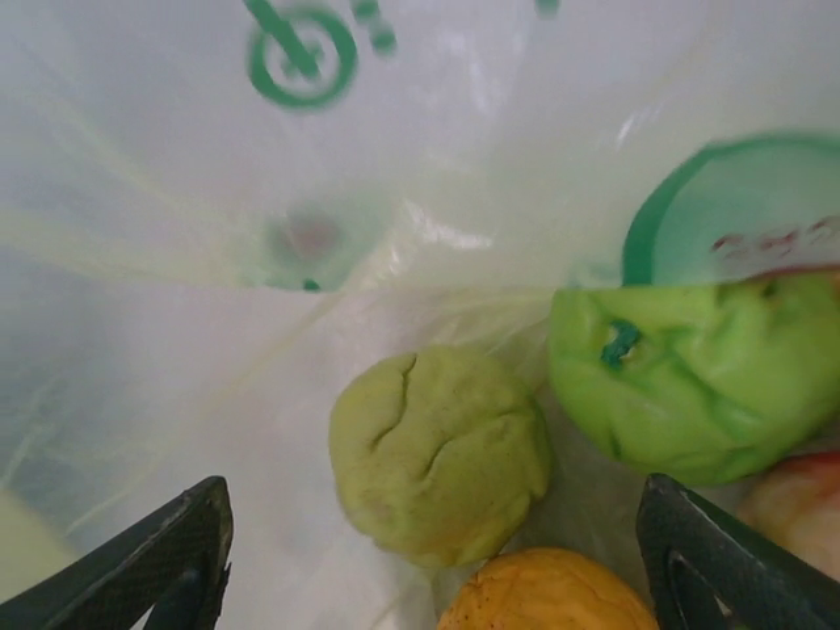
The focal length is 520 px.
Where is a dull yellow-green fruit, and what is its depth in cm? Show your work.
Location: (440, 454)
Opposite edges: (415, 351), (466, 563)
Span in pixels = sqrt((466 - 415)^2 + (563 - 351)^2) = 218 px
Physical span ≈ 6.0 cm
Depth = focal length * physical span / span in pixels = 520 * 6.0 / 218 = 14.3 cm
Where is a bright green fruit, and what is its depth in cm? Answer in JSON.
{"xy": [689, 374], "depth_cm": 11.5}
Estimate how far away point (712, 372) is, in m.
0.111
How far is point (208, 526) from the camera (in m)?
0.085
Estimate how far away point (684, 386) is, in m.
0.115
